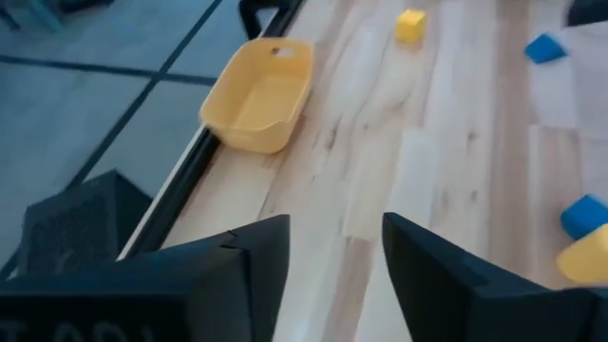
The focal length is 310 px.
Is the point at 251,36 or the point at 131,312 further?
the point at 251,36

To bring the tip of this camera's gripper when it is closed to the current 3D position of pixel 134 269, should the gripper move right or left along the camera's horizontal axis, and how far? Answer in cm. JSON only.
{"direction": "left", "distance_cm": 3.9}

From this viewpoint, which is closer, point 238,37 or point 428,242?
point 428,242

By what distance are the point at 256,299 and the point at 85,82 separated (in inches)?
105.25

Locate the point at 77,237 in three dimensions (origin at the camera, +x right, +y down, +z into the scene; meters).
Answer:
(-0.531, 0.145, 0.705)

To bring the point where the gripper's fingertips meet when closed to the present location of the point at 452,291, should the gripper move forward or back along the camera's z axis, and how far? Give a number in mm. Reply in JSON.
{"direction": "back", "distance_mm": 47}

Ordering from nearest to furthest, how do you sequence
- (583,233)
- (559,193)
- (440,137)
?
(583,233), (559,193), (440,137)

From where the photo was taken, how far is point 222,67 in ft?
6.30

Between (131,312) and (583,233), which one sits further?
(583,233)

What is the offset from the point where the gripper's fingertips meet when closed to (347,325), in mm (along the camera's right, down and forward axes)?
(25, 113, 158)

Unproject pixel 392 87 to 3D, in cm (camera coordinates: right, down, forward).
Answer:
(11.4, -11.5, 40.7)

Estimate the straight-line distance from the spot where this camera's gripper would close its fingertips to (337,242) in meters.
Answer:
0.21

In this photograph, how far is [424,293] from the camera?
7.4 centimetres

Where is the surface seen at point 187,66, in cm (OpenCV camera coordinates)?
(-78.2, -71.0, 200.8)

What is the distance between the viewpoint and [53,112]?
2008mm

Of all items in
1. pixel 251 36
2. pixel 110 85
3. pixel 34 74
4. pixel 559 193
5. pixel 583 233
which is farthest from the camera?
pixel 34 74

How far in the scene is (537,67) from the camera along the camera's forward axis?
0.38 metres

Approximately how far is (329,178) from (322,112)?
0.10 m

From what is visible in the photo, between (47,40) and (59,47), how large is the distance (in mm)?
222

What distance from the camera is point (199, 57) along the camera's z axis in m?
2.04

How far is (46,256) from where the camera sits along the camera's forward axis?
693mm

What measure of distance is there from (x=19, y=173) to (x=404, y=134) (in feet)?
7.33

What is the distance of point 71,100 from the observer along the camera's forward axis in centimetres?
204.7

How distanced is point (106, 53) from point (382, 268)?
2.75 metres

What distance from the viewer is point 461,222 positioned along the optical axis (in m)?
0.30

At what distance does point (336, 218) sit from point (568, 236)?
0.21m

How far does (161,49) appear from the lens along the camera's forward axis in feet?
7.16
